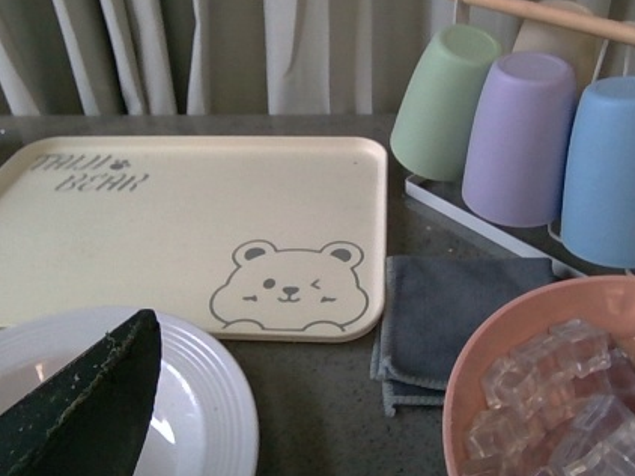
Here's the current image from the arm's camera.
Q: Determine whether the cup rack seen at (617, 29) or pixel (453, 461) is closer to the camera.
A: Pixel (453, 461).
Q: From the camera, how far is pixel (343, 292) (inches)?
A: 17.5 in.
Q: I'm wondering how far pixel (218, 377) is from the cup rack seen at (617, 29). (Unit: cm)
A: 35.2 cm.
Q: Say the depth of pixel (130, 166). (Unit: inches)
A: 24.2 in.
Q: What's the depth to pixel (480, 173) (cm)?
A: 41.1 cm.
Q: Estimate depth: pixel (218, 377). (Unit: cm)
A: 35.5 cm.
